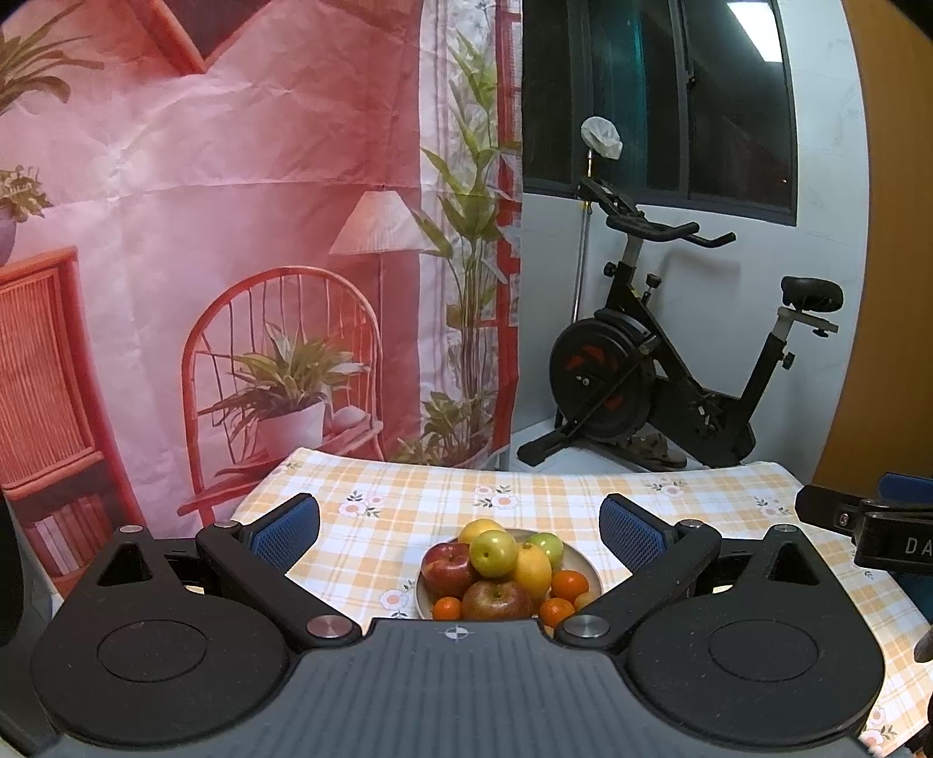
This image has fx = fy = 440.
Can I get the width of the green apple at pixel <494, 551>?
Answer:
4.6 cm
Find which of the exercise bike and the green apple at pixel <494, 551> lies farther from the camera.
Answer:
The exercise bike
